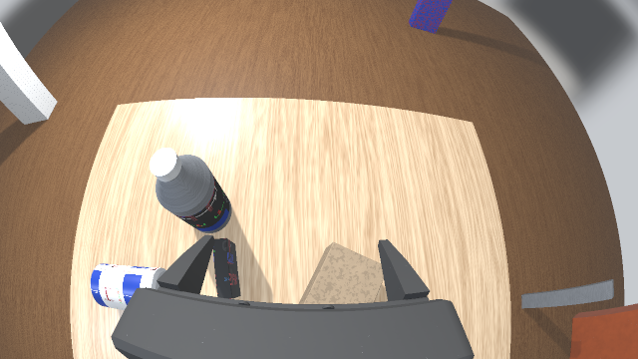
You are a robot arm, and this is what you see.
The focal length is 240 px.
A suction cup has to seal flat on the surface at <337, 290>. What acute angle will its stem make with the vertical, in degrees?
~0°.

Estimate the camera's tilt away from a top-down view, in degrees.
~25°.

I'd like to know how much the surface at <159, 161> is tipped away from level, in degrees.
~0°.

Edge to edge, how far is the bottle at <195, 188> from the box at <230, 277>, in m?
~0.022 meters.

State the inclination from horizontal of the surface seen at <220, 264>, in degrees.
~0°.

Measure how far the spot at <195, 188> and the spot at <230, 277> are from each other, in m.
~0.116 meters.

